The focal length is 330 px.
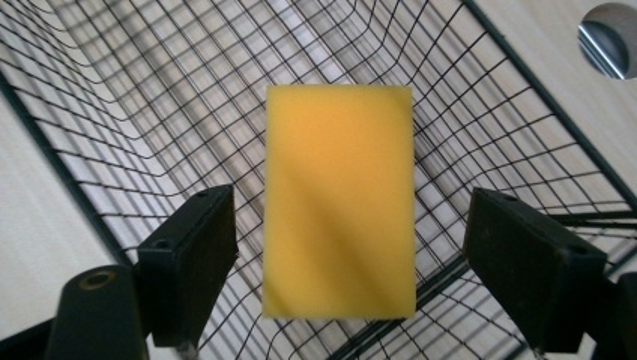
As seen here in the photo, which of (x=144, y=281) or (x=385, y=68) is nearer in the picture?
(x=144, y=281)

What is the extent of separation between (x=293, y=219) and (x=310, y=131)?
0.04 meters

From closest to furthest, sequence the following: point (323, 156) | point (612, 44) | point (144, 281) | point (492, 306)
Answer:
point (144, 281)
point (323, 156)
point (492, 306)
point (612, 44)

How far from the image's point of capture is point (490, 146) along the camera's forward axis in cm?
18.9

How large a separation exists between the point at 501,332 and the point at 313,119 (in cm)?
15.4

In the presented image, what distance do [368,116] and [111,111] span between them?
0.478 ft

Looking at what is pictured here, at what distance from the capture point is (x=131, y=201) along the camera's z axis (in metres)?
0.18

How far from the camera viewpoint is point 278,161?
152mm

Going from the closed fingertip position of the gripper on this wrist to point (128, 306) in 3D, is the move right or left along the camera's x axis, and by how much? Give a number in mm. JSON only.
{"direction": "left", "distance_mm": 41}

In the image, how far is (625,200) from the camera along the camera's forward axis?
0.382 ft

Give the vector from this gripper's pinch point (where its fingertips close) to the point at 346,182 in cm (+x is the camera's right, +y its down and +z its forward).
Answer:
(0.4, -0.5, 3.8)

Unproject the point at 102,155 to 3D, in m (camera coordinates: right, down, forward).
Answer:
(-0.120, -0.014, 0.182)

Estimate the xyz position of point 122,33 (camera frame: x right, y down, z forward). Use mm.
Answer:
(-116, -87, 192)

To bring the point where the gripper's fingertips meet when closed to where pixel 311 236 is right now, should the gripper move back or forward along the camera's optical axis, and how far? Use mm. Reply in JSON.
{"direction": "forward", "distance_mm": 35}

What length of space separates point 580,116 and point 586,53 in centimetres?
5.3

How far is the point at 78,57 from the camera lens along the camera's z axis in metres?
0.19

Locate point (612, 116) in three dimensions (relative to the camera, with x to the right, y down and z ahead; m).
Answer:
(0.180, -0.039, 0.198)

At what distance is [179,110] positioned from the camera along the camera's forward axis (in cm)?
18.8

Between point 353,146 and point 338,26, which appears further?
point 338,26

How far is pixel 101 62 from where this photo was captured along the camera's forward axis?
19.0 centimetres

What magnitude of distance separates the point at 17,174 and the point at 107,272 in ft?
0.56

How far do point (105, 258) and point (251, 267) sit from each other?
0.08 metres

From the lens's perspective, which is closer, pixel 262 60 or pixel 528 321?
pixel 528 321

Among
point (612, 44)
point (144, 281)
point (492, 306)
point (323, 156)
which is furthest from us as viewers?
point (612, 44)

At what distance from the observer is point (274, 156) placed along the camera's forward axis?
0.499 ft

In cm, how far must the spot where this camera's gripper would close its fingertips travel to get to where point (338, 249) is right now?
4.2

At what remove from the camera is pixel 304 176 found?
151mm
